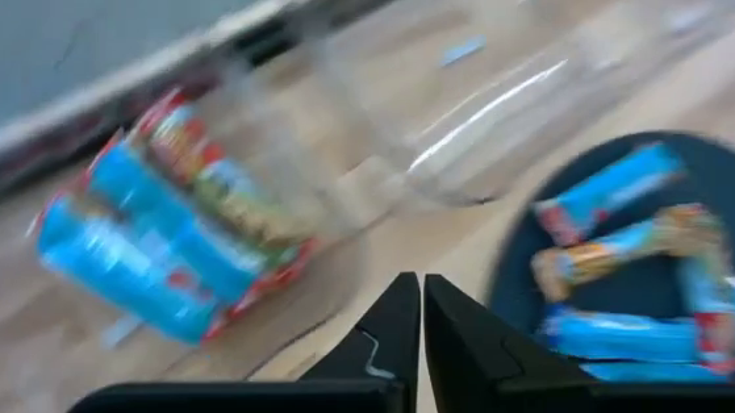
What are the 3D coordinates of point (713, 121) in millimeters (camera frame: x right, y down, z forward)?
(312, -77, 372)

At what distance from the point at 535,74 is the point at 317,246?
225 mm

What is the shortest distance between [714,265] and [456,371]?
350mm

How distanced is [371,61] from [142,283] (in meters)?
0.213

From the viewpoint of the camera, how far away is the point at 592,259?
29.5cm

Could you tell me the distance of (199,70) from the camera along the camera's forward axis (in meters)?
0.283

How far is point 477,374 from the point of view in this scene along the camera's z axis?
0.062 metres

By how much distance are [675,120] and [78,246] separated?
0.459m

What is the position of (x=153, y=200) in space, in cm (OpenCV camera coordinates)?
(-12.3, -0.3, 24.9)

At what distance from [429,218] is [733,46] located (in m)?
0.352

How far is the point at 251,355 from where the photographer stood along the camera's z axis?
26.8cm

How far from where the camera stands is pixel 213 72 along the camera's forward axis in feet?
0.946

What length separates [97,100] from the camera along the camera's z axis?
0.861ft

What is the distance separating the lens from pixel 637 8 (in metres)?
0.377

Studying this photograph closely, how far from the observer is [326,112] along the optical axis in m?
0.306

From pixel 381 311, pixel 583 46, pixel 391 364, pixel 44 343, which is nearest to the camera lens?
pixel 391 364

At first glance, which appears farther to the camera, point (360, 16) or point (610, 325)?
point (360, 16)

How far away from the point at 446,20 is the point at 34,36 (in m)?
0.281

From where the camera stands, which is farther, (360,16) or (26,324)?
(360,16)

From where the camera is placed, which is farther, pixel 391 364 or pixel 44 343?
pixel 44 343

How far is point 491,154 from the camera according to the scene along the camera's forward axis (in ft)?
1.064

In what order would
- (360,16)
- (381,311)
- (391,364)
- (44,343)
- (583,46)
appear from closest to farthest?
1. (391,364)
2. (381,311)
3. (44,343)
4. (360,16)
5. (583,46)

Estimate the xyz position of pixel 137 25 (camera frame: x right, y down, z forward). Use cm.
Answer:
(-15.0, -11.8, 28.4)
